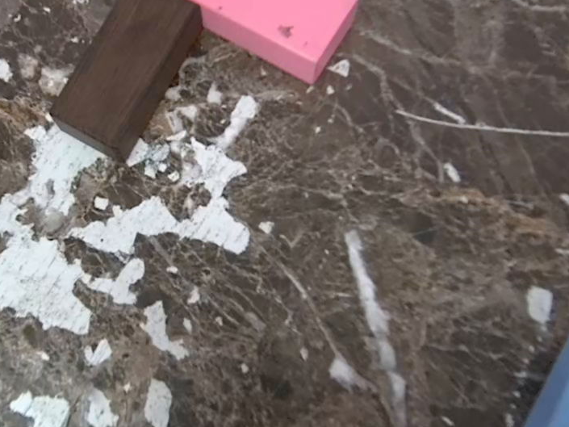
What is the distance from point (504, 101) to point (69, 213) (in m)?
0.155

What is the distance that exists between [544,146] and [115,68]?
0.480 ft

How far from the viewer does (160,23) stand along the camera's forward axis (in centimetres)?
19.1

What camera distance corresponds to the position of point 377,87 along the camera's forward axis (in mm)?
205

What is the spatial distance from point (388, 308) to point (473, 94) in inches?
3.01

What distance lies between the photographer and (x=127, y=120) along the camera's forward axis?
181mm

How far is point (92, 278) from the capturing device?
179mm

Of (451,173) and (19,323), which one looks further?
(451,173)

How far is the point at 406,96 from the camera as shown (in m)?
0.205

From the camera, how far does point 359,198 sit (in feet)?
0.634

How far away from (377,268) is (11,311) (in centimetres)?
12.5

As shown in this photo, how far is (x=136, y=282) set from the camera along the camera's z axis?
0.180 metres

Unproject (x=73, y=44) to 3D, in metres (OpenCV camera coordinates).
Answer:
(-0.085, -0.063, 0.205)

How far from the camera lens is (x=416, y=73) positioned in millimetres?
207

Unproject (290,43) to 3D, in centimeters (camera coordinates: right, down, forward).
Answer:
(0.0, -5.4, 19.1)

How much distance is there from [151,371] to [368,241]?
0.082 meters

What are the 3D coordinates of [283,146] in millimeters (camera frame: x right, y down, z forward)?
(-2, -22, 197)

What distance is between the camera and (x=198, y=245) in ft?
0.606

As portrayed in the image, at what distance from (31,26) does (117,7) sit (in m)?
0.044
